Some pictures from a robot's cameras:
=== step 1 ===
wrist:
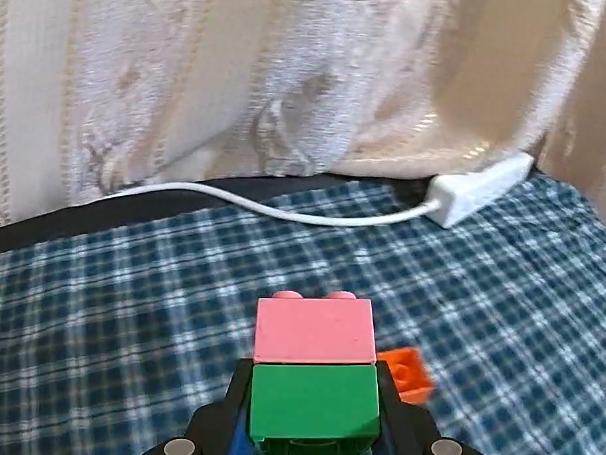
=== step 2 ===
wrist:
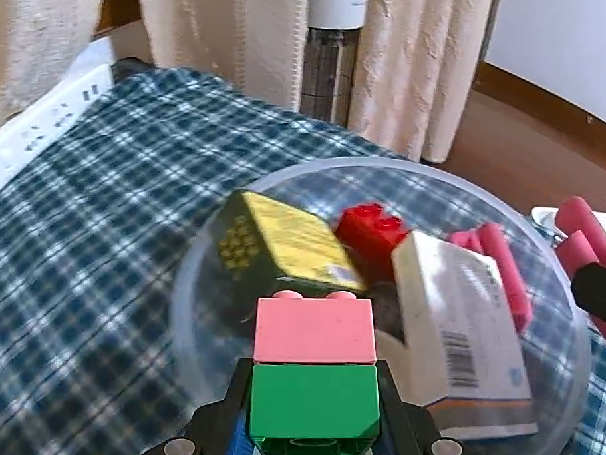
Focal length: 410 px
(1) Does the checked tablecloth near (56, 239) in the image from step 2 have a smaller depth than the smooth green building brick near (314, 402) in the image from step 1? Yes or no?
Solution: no
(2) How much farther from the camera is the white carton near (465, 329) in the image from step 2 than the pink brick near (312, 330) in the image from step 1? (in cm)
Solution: 6.9
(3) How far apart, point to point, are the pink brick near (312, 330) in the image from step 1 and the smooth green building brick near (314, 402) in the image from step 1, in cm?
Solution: 2.0
